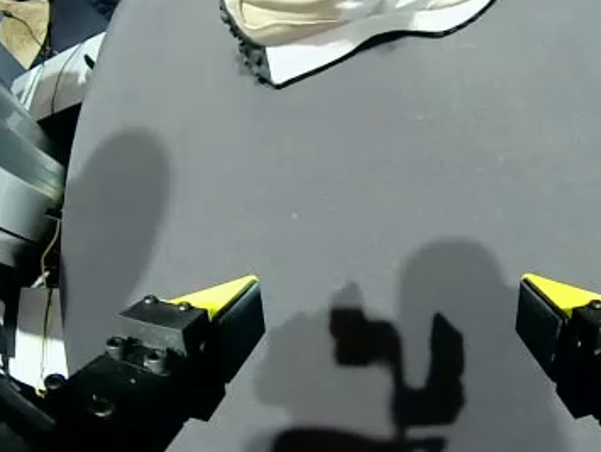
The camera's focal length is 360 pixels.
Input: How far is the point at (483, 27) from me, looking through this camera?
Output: Looking through the camera, the point at (483, 27) is about 26.4 cm away.
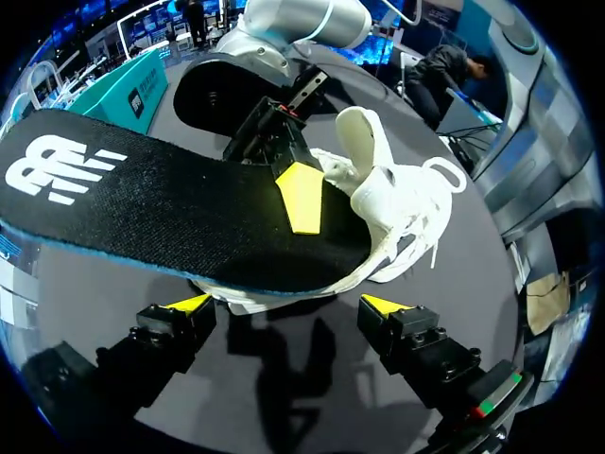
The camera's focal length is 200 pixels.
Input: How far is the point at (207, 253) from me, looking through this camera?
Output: Looking through the camera, the point at (207, 253) is about 7.1 cm away.
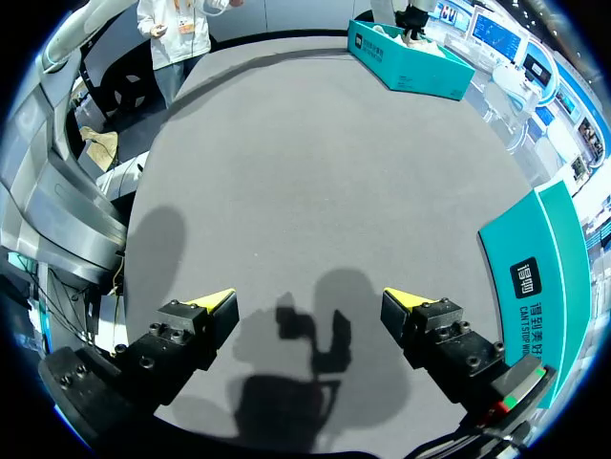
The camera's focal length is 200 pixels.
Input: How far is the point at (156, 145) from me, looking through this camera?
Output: Looking through the camera, the point at (156, 145) is about 35.3 cm away.
